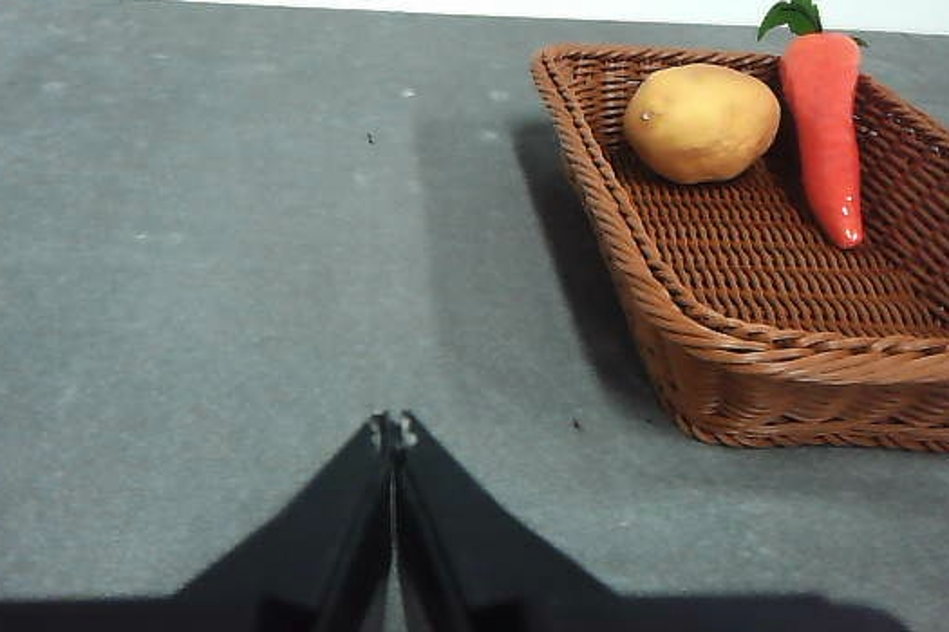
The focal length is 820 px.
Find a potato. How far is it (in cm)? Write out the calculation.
Pixel: (698, 120)
Opposite edges: (624, 123), (778, 123)
Size in the image = 778 - 624 = 154 px
True size ≈ 7.8 cm
Distance from the camera = focal length × true size / size in the image = 820 × 7.8 / 154 = 41.5 cm
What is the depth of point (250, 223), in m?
0.406
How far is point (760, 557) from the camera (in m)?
0.255
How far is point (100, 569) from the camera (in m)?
0.237
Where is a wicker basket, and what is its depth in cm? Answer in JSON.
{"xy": [779, 336], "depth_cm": 24.4}
